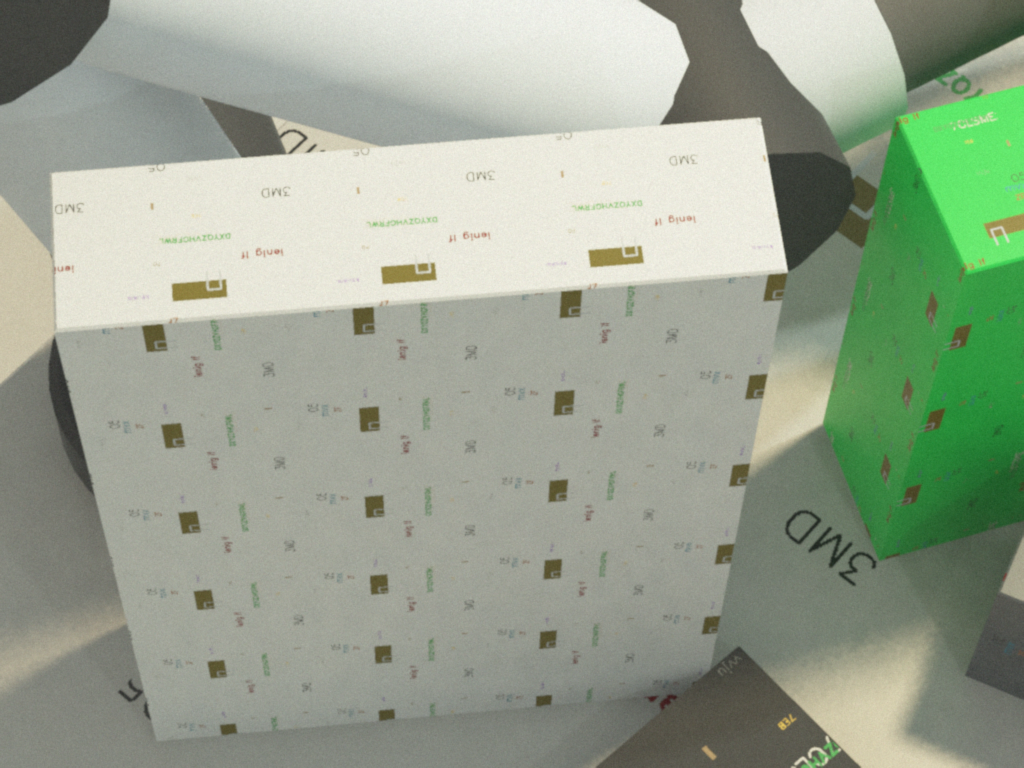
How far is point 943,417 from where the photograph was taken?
945mm

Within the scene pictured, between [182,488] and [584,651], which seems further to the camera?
[584,651]

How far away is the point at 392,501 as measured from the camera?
85.3 cm

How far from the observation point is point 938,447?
96.5 centimetres

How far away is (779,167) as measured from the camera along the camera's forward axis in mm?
904

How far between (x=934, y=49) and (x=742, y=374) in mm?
193

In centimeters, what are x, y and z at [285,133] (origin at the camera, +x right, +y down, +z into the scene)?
(-9.0, -9.9, 112.4)

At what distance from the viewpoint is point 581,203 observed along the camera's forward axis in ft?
2.52

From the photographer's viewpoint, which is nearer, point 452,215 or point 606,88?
point 452,215

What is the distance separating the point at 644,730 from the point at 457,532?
14.3 centimetres

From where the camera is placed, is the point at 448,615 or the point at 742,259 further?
the point at 448,615

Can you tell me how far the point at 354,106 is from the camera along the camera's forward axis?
0.84m

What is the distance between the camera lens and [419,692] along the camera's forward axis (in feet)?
3.23

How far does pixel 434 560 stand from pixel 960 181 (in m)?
0.20

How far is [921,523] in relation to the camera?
3.341 ft

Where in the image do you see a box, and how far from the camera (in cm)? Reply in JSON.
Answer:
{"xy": [420, 416], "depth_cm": 80.8}

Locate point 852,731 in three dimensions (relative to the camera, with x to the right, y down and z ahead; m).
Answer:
(0.121, 0.123, 1.005)

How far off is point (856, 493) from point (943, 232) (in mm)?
194
